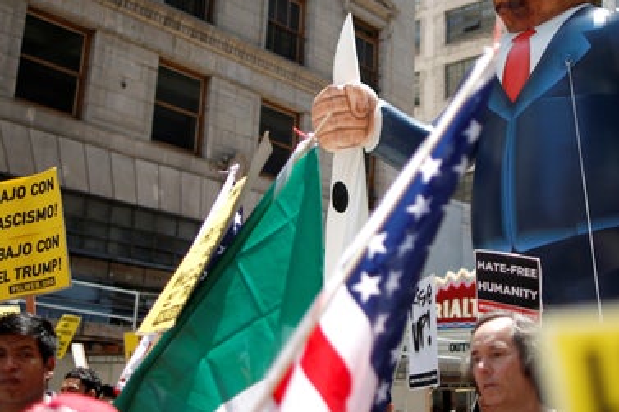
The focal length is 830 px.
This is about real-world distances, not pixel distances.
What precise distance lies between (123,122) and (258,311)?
13.1m

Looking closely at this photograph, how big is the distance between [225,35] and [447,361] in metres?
8.34

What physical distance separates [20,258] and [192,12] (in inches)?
456

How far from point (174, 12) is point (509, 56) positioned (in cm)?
1399

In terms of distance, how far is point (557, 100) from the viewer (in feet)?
10.6

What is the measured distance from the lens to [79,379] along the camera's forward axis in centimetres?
578

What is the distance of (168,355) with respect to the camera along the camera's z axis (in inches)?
126

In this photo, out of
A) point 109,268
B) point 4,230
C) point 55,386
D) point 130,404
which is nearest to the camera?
point 130,404

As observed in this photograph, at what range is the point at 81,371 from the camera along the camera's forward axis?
234 inches

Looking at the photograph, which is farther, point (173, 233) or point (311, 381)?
point (173, 233)

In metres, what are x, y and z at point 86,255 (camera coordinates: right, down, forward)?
(-3.92, 0.87, 14.83)

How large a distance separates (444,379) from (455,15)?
21321mm

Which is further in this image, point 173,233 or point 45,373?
point 173,233

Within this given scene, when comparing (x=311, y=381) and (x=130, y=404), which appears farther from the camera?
(x=130, y=404)

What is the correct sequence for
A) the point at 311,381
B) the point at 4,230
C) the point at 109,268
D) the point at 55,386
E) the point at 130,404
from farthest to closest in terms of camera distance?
the point at 109,268
the point at 55,386
the point at 4,230
the point at 130,404
the point at 311,381

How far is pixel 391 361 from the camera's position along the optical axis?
222 cm

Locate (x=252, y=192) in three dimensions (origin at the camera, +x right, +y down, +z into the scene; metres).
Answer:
(-1.21, -0.28, 17.67)

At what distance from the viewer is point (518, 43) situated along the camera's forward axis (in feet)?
11.4

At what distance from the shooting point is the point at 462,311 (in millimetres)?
11827

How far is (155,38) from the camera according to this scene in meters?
16.5

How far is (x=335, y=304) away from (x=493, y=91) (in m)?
1.77

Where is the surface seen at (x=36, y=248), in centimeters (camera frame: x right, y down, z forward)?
(-217, 34, 674)

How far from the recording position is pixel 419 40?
3682 cm
